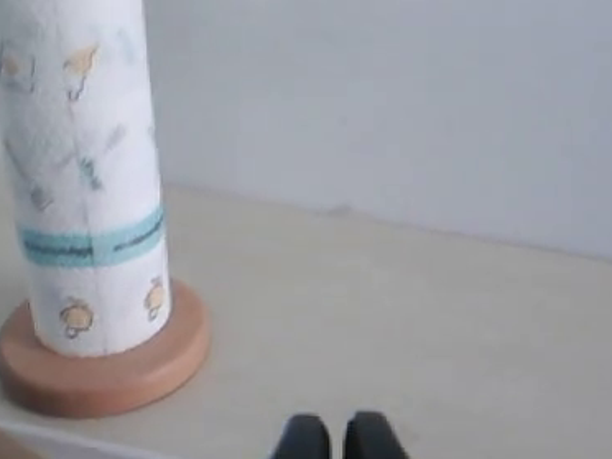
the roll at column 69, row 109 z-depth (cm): 41.2
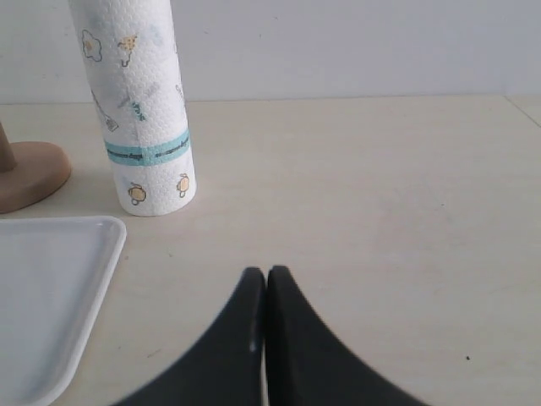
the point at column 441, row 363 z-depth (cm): 29.1
